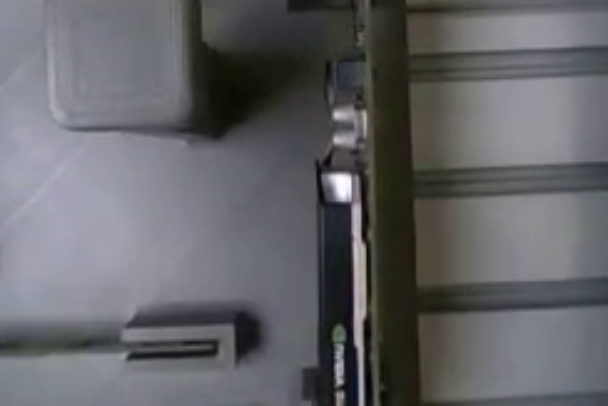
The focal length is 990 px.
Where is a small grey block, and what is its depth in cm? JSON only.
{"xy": [120, 48], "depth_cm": 18.8}
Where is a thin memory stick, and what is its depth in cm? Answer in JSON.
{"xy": [3, 352], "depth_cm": 32.5}
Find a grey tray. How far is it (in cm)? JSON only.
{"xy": [53, 212], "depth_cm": 32.6}
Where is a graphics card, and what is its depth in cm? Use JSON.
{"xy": [352, 237], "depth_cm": 25.3}
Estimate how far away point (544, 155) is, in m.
0.334
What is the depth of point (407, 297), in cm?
32.9
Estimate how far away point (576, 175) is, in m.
0.334
